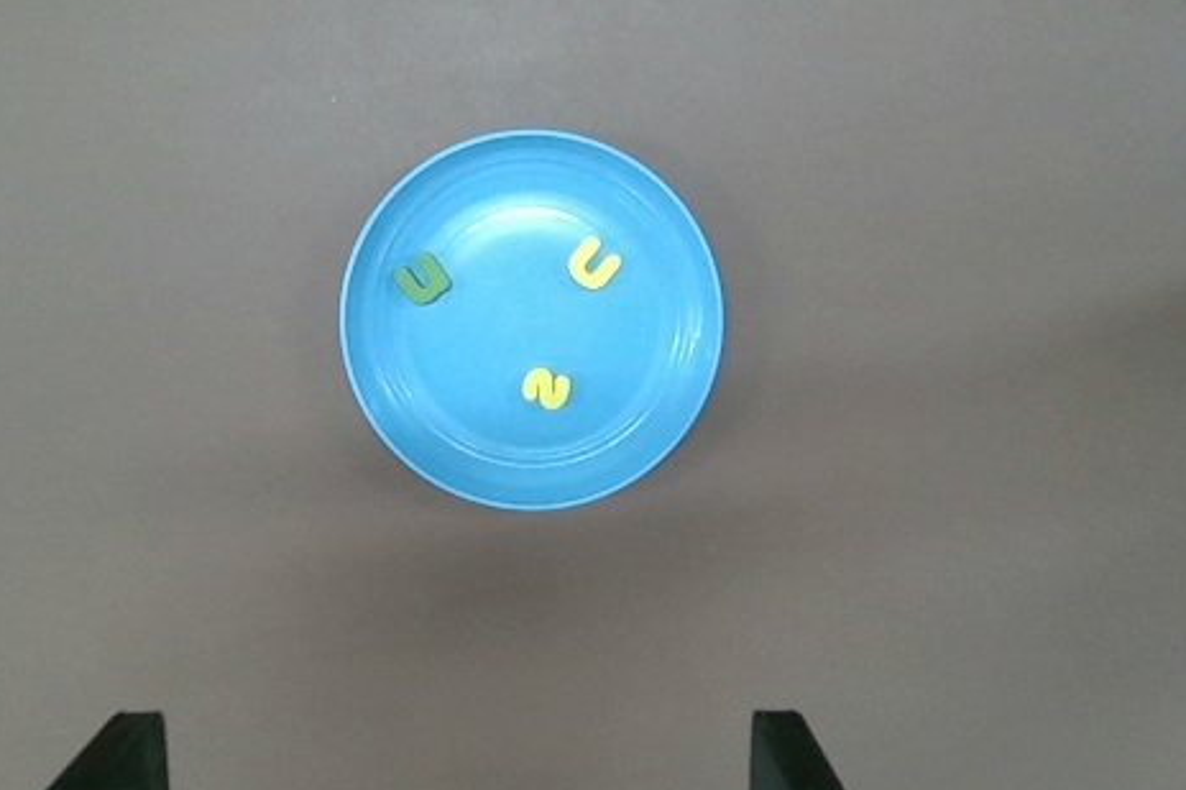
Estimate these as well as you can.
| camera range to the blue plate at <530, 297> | 52.7 cm |
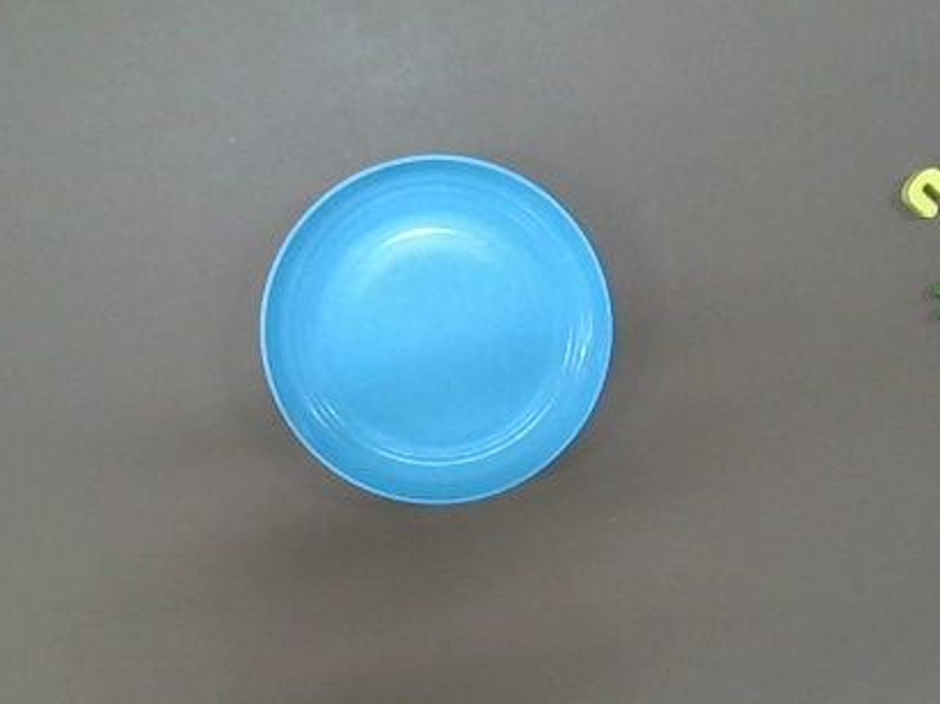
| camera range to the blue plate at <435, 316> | 51.3 cm |
